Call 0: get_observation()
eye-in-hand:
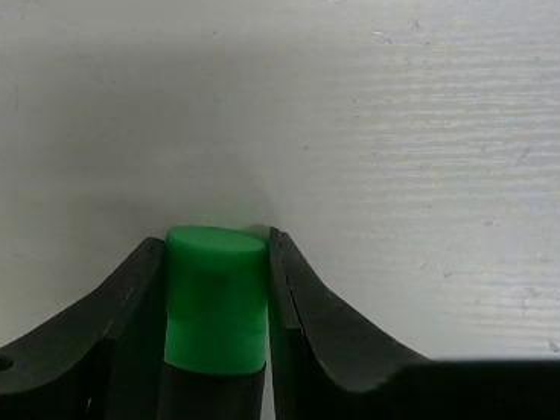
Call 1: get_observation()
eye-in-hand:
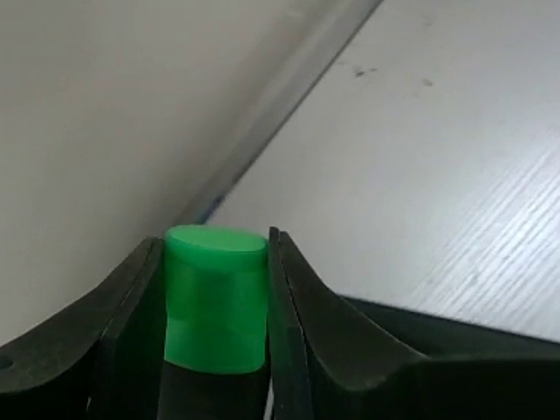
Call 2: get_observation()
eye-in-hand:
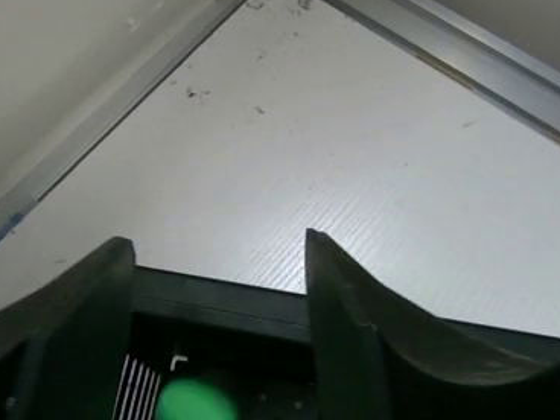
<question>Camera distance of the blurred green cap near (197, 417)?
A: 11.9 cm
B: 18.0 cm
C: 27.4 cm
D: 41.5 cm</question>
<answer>C</answer>
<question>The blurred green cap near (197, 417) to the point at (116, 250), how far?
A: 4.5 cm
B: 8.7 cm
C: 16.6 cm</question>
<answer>C</answer>
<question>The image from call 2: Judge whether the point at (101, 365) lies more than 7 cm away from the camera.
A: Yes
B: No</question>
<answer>A</answer>
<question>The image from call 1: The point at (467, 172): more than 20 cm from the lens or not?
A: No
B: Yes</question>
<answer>B</answer>
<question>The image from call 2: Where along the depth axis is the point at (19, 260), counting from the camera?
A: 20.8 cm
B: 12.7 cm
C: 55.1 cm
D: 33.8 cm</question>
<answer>D</answer>
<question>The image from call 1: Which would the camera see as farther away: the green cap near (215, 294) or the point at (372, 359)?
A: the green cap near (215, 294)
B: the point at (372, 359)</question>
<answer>A</answer>
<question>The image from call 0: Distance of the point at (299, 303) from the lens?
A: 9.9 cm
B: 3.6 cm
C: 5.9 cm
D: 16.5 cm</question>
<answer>A</answer>
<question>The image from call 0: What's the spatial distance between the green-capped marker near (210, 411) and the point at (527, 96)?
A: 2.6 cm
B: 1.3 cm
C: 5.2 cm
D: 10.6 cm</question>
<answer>D</answer>
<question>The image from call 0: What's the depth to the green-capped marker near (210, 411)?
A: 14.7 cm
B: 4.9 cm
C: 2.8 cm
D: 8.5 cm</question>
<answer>A</answer>
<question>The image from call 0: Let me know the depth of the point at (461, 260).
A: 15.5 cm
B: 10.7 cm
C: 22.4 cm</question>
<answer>A</answer>
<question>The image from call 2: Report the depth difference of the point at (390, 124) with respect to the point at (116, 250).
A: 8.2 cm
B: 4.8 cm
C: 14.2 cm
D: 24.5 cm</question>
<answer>D</answer>
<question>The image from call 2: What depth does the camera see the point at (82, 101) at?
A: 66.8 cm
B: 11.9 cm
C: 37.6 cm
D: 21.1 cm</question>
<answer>C</answer>
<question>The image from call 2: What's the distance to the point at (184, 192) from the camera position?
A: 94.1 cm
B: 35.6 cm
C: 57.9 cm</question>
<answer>B</answer>
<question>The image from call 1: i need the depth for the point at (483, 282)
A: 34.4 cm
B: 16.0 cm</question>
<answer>A</answer>
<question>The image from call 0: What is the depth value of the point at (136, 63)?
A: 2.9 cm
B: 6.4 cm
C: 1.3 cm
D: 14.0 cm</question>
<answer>D</answer>
